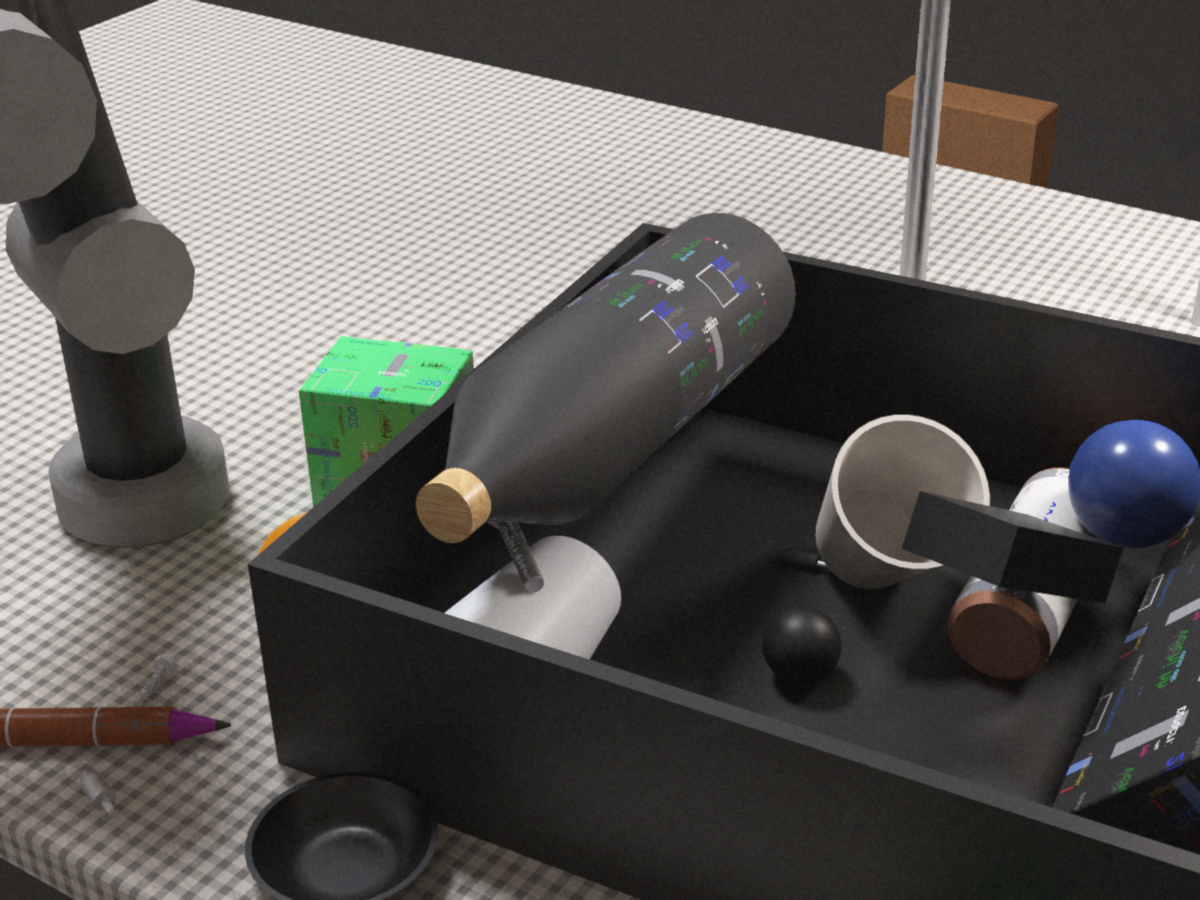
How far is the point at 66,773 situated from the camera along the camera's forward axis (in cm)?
86.6

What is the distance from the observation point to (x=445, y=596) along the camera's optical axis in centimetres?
96.6

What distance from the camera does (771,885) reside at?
0.745 metres

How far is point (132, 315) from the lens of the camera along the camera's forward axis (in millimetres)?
958

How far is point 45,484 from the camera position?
3.556ft

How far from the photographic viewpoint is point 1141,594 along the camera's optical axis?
966mm

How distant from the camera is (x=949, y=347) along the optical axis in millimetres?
1033

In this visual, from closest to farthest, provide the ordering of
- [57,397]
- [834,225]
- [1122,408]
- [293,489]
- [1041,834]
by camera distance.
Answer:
1. [1041,834]
2. [1122,408]
3. [293,489]
4. [57,397]
5. [834,225]

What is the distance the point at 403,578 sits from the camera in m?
0.919

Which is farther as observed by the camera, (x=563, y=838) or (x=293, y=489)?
(x=293, y=489)

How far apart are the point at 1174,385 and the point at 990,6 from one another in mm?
3557

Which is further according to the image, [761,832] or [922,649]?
[922,649]

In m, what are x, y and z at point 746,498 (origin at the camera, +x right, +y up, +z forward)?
(0.087, -0.029, 1.051)

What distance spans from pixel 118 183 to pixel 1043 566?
51.3cm

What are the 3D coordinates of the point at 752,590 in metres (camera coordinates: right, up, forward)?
(0.084, -0.077, 0.975)

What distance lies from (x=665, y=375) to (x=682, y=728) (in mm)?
224

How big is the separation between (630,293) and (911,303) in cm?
20.0

